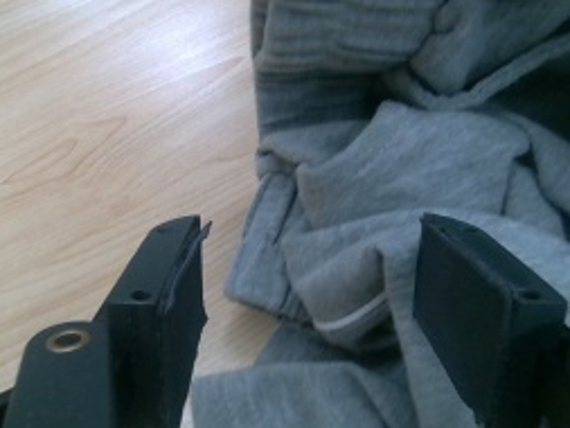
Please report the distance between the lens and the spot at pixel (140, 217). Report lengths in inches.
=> 7.7 in, roughly.
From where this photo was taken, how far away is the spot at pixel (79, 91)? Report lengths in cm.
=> About 23.9 cm.
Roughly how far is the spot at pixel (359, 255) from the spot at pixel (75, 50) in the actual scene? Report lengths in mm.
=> Looks like 217 mm.
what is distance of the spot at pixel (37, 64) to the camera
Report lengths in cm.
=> The spot at pixel (37, 64) sits about 24.9 cm away.
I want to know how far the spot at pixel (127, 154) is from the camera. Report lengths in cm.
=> 21.6 cm.
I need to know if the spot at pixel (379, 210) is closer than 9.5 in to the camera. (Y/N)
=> Y.
